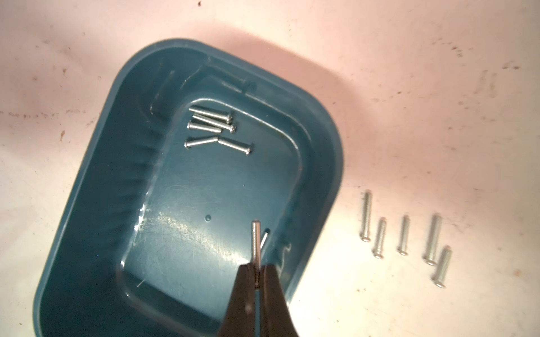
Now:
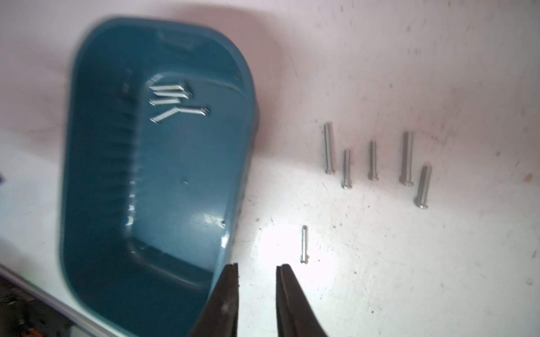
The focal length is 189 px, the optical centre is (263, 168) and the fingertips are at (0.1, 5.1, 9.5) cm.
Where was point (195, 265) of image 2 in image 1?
[202, 312]
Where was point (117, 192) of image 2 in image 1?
[121, 217]
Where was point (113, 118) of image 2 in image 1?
[139, 134]
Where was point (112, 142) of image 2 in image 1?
[131, 162]
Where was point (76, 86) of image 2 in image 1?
[115, 96]
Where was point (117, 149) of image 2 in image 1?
[136, 170]
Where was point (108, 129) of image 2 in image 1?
[133, 148]
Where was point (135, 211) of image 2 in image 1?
[136, 240]
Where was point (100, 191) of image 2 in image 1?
[104, 218]
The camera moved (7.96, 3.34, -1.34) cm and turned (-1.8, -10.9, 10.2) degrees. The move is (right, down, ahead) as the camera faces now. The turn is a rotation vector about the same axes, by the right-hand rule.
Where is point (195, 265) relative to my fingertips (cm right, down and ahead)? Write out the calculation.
Match in image 1: (202, 312)
Lens distortion: small
Without the rotation = (202, 312) rotated by (1.8, 10.9, -10.2) degrees = (265, 304)
Disparity in x = 265 - 195 = 70 px
Pixels from centre = 265 - 263 = 2 px
Depth = (focal length · move right - pixels from centre · move ahead) / disparity = (189 · 7.96 - 2 · (-1.34)) / 70 = (1504.44 - (-2.68)) / 70 = 1507.12 / 70 = 21.5 cm
Right of the camera ≈ -7.8 cm
Down from the camera ≈ 10.2 cm
Offset = (right, down, depth) - fingertips = (-7.8, 10.2, 21.5) - (0.1, 5.1, 9.5) = (-7.9, 5.1, 12.0) cm
Between the fingers? no
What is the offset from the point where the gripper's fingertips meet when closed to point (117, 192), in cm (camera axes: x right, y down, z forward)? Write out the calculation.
Match in image 1: (121, 217)
Lens distortion: small
Without the rotation = (121, 217) rotated by (1.8, 10.9, -10.2) degrees = (180, 224)
Disparity in x = 180 - 117 = 63 px
Pixels from centre = 180 - 263 = -83 px
Depth = (focal length · move right - pixels from centre · move ahead) / disparity = (189 · 7.96 - (-83) · (-1.34)) / 63 = (1504.44 - 111.22) / 63 = 1393.22 / 63 = 22.1 cm
Right of the camera ≈ -17.1 cm
Down from the camera ≈ 2.6 cm
Offset = (right, down, depth) - fingertips = (-17.1, 2.6, 22.1) - (0.1, 5.1, 9.5) = (-17.2, -2.5, 12.6) cm
Between the fingers? no
